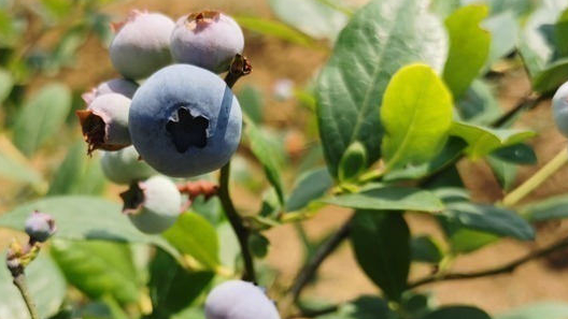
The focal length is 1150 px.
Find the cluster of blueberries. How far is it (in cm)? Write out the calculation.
Position in the image: (164, 109)
Edge pixels: (135, 225), (192, 13)
Span in the image = √((192 − 135)² + (225 − 13)²) = 220 px
True span ≈ 3.1 cm
Depth = focal length × true span / span in the image = 1150 × 3.1 / 220 = 16.2 cm
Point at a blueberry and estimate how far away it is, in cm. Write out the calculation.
Position in the image: (185, 121)
Edge pixels: (146, 81), (224, 164)
Span in the image = √((224 − 146)² + (164 − 81)²) = 114 px
True span ≈ 1.5 cm
Depth = focal length × true span / span in the image = 1150 × 1.5 / 114 = 15.1 cm
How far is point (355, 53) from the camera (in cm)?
20.6
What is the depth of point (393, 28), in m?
0.205
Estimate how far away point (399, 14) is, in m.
0.205
